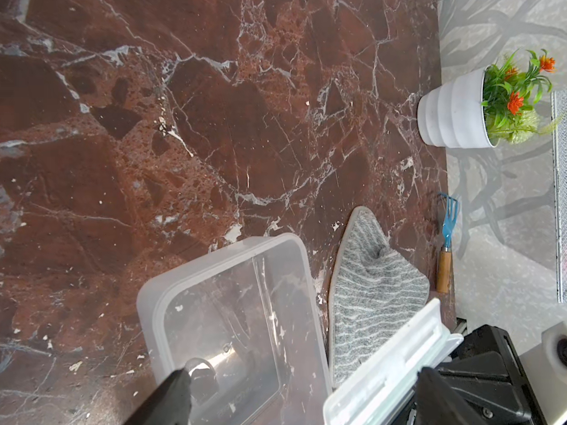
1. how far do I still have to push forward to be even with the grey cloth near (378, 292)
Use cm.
29.3 cm
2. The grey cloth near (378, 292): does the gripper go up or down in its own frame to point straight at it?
down
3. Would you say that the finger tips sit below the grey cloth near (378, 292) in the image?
yes
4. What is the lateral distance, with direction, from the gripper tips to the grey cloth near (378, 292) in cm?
right: 11.1 cm
